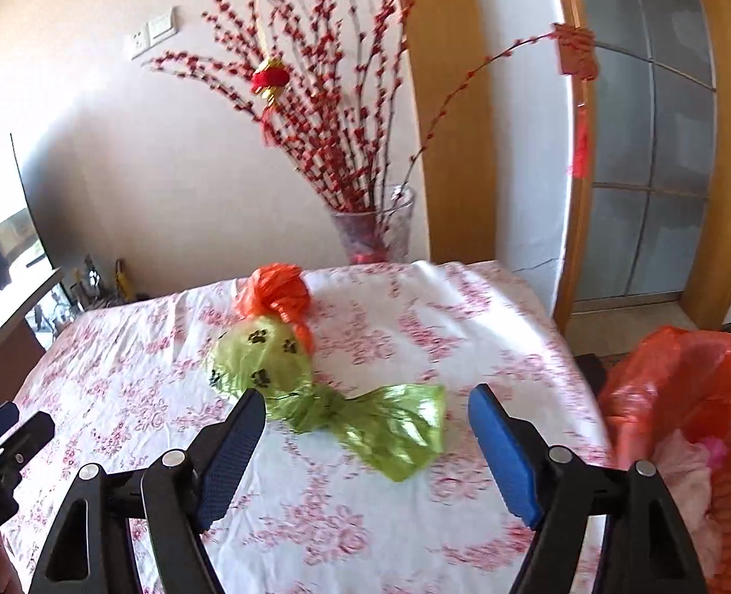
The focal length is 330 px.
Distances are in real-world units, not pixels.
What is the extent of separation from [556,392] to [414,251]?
617 millimetres

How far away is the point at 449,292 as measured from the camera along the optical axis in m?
0.291

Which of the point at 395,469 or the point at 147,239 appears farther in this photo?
the point at 147,239

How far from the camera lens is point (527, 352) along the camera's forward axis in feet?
0.740

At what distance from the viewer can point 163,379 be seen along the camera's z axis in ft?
0.850

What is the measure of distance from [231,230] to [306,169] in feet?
1.507

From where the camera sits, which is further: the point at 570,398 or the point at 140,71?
the point at 140,71

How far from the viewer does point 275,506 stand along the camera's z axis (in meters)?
0.158

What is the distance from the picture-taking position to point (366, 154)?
412 mm

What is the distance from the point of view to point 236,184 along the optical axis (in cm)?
72.4

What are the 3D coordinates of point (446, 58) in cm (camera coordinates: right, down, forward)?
(15.8, -47.4, 50.2)

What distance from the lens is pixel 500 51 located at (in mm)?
487

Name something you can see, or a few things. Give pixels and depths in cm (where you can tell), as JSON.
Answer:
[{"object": "orange bag", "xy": [276, 289], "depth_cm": 27.1}, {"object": "vase", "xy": [377, 226], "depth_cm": 44.8}, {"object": "green bag", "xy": [316, 390], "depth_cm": 20.3}, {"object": "table", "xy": [348, 538], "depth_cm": 13.9}, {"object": "bin", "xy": [711, 438]}]

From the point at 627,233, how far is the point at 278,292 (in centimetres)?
132.0

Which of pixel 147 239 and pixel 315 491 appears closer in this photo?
pixel 315 491

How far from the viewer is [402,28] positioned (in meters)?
0.477

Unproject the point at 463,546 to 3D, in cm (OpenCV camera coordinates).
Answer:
(5.1, 12.9, 12.6)

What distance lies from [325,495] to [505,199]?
71.1cm
